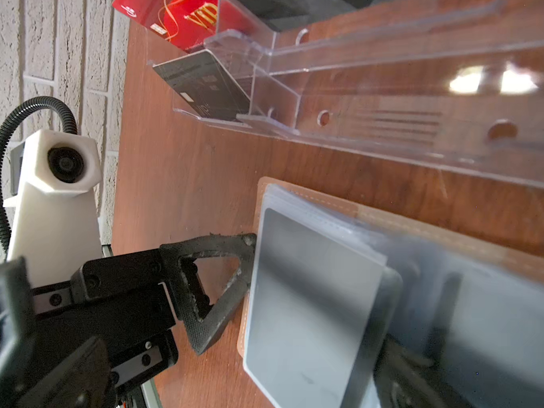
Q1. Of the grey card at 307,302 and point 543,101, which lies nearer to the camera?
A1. Point 543,101.

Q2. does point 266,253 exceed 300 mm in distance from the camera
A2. Nope.

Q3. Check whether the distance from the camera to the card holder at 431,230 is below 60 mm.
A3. Nope.

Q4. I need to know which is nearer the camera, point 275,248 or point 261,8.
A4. Point 261,8.

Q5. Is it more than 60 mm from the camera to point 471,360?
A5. Yep.

